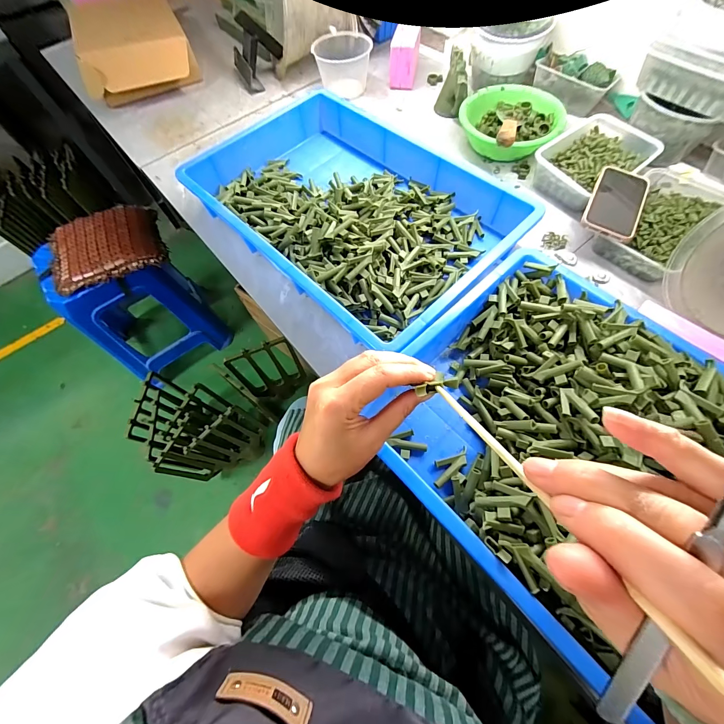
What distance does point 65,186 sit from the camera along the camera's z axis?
133.6cm

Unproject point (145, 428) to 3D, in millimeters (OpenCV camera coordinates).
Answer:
(-611, 187, 906)

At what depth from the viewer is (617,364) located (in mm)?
378

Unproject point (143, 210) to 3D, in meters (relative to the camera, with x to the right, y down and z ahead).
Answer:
(-0.713, -0.495, 1.049)

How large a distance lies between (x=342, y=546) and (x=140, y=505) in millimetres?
1246

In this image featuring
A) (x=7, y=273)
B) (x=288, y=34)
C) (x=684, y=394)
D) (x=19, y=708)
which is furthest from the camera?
(x=7, y=273)

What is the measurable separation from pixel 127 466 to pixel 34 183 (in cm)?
123.7

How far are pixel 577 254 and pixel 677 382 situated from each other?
31.6 centimetres

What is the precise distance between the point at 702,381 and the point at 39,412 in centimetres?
191.6

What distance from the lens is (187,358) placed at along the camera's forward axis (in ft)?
4.43

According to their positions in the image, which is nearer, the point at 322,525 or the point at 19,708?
the point at 19,708

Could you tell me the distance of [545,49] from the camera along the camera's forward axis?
745 mm

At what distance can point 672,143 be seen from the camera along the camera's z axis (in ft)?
2.01

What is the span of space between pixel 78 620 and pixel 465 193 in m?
0.74

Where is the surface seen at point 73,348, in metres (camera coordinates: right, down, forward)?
(-1.193, -0.055, 1.331)

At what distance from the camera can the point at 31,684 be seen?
19.9 cm

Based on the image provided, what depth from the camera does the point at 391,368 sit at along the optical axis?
0.24m

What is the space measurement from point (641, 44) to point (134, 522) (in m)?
2.05

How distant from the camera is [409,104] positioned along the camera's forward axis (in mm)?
796

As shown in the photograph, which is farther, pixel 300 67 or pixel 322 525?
pixel 300 67

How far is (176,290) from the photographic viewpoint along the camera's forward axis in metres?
1.08

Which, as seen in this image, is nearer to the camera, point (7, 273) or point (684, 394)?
point (684, 394)

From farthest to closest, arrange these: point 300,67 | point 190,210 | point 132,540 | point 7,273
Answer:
point 7,273
point 132,540
point 300,67
point 190,210
